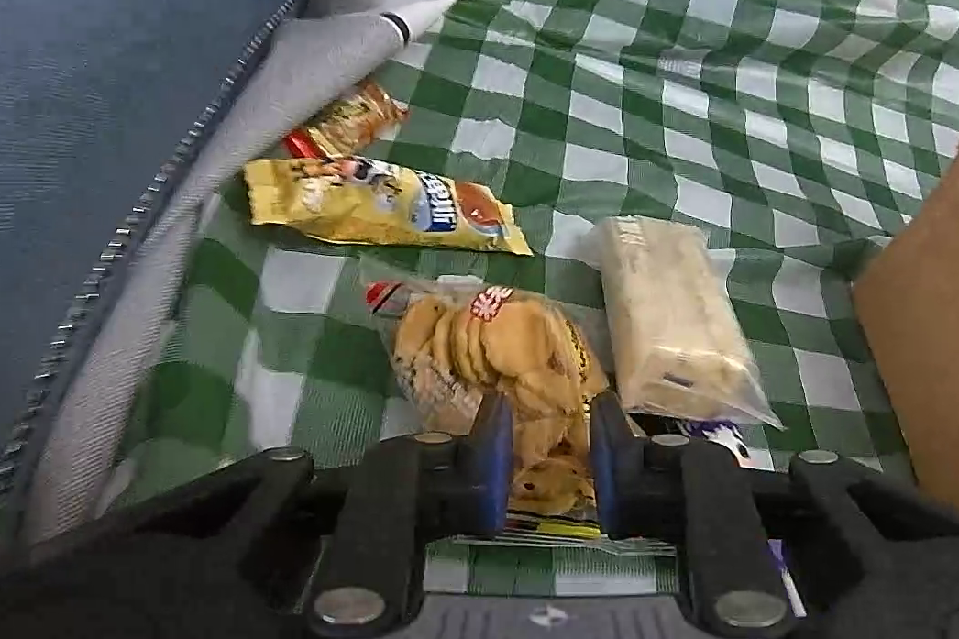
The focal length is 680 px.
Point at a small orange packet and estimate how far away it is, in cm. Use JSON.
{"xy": [352, 117], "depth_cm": 30.7}
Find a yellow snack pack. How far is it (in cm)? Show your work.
Position in the image: (380, 209)
Opposite edges: (384, 245), (388, 163)
Size in pixels = √((388 - 384)² + (245 - 163)²) = 82 px
Actual size ≈ 3.2 cm
Distance = focal length · actual size / size in pixels = 680 · 3.2 / 82 = 26.5 cm
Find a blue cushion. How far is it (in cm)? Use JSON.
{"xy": [22, 90], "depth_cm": 11.8}
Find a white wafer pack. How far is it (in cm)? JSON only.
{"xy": [668, 319], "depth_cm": 21.8}
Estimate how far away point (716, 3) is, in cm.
46.1
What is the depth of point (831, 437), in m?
0.274
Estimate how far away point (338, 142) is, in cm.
29.7
